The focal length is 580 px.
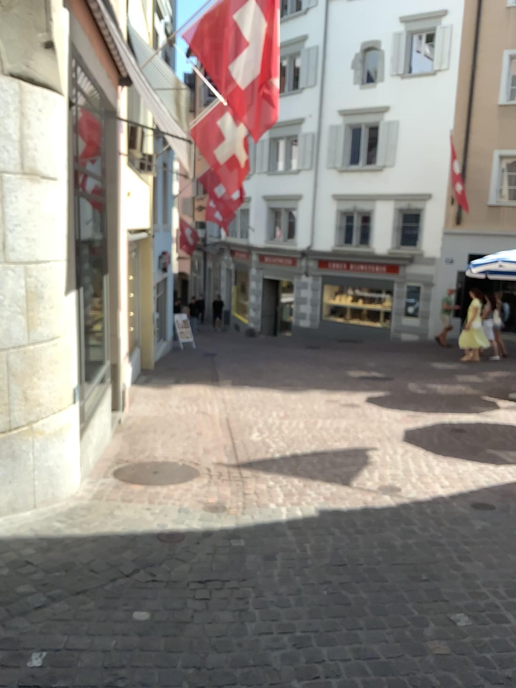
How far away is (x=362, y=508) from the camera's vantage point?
4105 millimetres

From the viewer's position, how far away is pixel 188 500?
13.6 ft

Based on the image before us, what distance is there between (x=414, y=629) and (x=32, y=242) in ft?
9.76

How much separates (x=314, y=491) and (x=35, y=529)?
6.59 ft

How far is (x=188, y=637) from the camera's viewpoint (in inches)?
98.4

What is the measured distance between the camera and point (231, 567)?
10.4ft

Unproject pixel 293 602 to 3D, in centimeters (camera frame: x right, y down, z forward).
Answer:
(16, 126, 280)

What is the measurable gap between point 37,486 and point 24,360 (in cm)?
85

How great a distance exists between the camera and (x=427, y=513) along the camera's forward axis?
4004 mm

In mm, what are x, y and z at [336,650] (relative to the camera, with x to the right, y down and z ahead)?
(322, 1291, 2424)

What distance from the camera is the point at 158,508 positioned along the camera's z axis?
398 cm

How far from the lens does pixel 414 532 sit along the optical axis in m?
3.67

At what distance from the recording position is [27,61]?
328cm

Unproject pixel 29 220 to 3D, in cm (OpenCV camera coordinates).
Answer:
(-139, -73, 349)

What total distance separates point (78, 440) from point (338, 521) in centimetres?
196

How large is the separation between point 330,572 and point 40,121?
121 inches

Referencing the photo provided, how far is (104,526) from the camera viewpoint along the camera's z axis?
3.59 m

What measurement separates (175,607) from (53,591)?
1.98 ft
